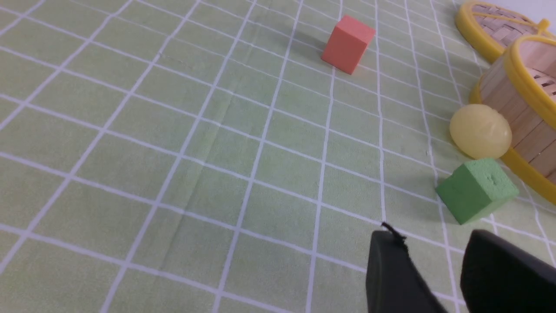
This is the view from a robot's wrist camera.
(1) How much farther away does the spot at pixel x=235, y=191 sit than the spot at pixel x=132, y=235 (cm)? Round it. Leave out the unit.
Solution: 4
(2) From the camera, how far is the spot at pixel x=470, y=203 (cm)? Round it. Leave out the unit.
Solution: 28
(3) From where the camera stands, is the spot at pixel x=36, y=195 or the spot at pixel x=539, y=239 closer?
Solution: spot at pixel x=36, y=195
(4) how far away is the spot at pixel x=30, y=301 from the camera in this shot
In cm, please. Round it. Leave out the unit.
Solution: 17
(5) i need the depth for the spot at pixel x=63, y=131
In cm, please. Round it. Leave out the unit.
Solution: 23
